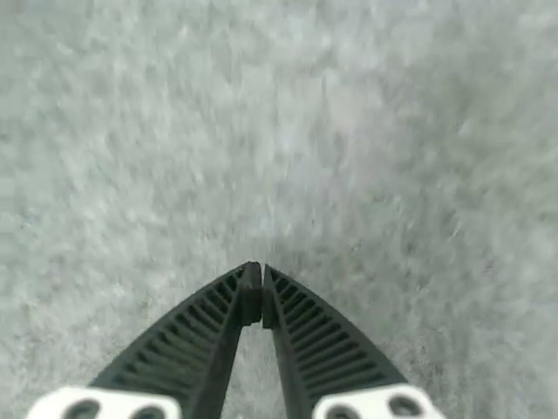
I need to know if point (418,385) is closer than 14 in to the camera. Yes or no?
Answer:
Yes.
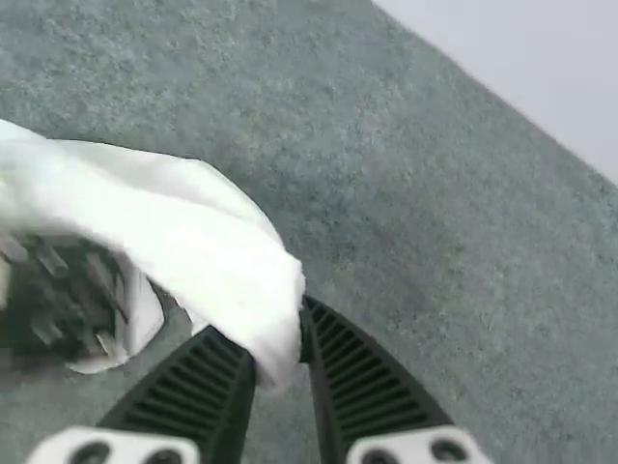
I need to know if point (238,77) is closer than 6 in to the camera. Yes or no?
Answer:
No.
